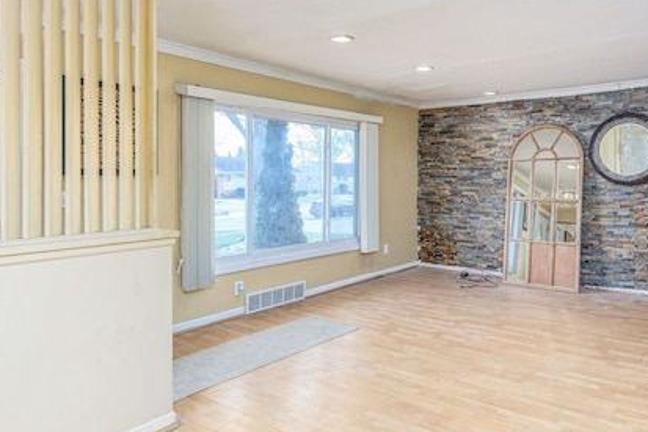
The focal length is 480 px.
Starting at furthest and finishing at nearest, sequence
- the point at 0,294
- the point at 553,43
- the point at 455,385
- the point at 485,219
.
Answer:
the point at 485,219, the point at 553,43, the point at 455,385, the point at 0,294

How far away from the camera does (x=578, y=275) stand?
5208 millimetres

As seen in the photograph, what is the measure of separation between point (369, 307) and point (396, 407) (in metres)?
2.11

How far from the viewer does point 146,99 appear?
2584mm

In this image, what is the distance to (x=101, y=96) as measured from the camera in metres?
2.42

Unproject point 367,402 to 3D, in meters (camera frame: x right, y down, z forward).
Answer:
(0.27, 1.06, 2.85)

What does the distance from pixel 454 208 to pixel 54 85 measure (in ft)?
17.2

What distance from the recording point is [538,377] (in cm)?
305

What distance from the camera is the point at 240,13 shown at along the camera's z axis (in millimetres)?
3169

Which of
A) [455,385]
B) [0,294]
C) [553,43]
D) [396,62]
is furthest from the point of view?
[396,62]

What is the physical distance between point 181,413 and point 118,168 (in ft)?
4.49

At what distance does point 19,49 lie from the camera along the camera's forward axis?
86.1 inches

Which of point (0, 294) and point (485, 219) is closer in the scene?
point (0, 294)

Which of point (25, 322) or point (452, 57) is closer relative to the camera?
point (25, 322)

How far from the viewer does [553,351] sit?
3.49 m

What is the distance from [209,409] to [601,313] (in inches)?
141

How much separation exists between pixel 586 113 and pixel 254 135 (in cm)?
377

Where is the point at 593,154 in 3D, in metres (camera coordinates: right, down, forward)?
(3.12, -0.70, 5.22)

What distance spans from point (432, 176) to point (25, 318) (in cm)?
543

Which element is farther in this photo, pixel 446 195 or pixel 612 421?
pixel 446 195

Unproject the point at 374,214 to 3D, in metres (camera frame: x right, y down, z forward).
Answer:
(0.64, -0.03, 5.94)

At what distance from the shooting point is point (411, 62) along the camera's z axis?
4.29 meters

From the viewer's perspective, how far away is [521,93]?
5655 millimetres
